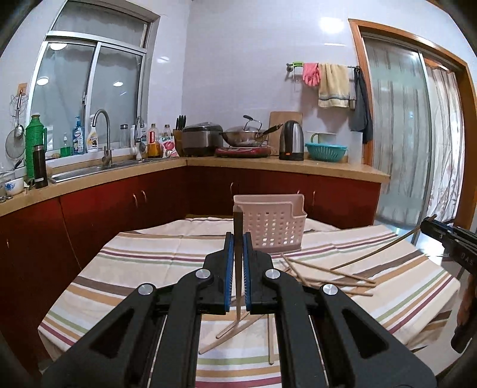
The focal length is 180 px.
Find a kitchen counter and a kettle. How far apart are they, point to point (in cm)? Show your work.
Kitchen counter: at (268, 163), depth ≈ 87.5 cm
Kettle: at (291, 140), depth ≈ 95.0 cm
Difference across the image ≈ 20.1 cm
Depth difference = 95.0 − 87.5 = 7.5 cm
Straight-line distance = √(difference across the image² + depth difference²) = √(20.1² + 7.5²) = 21.5 cm
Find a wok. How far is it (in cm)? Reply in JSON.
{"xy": [244, 136], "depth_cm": 110.9}
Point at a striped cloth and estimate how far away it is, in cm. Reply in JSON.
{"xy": [149, 263], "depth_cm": 39.8}
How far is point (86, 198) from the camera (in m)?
0.542
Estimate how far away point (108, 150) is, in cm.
97.5
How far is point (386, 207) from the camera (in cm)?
129.5
